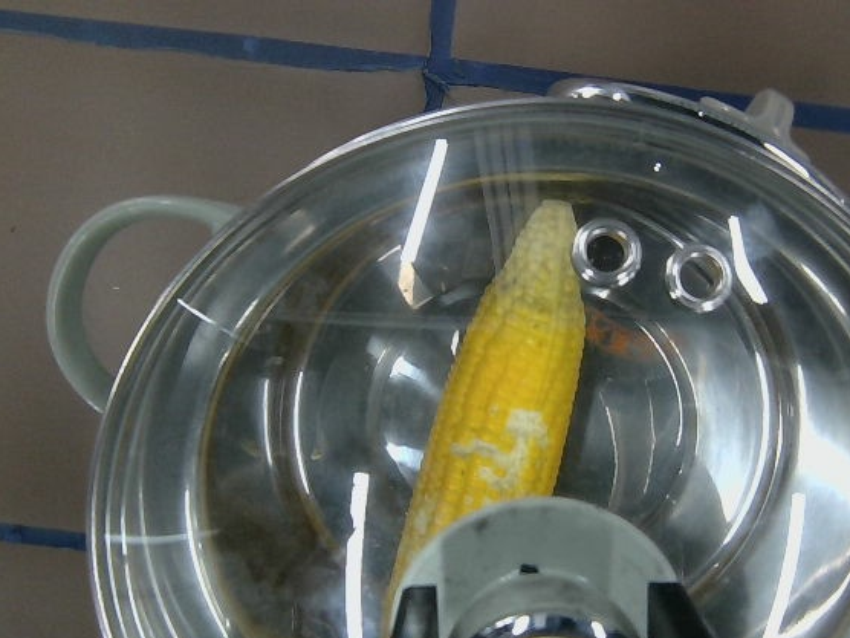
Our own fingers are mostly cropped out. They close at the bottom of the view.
Q1. What's the horizontal offset of the corn from the tool tip in this view? Roughly is fine.
A1. left 11 millimetres

Q2. How would you describe where the lid is, relative to the fingers, on all three gripper axes? Roughly is fine.
A2. right 89 millimetres, up 32 millimetres, forward 99 millimetres

Q3. What's the remaining forward stroke to the corn? Roughly is fine.
A3. ~81 millimetres

Q4. From the hand camera, give the corn's vertical offset from the gripper centerline. Roughly is fine.
A4. up 24 millimetres

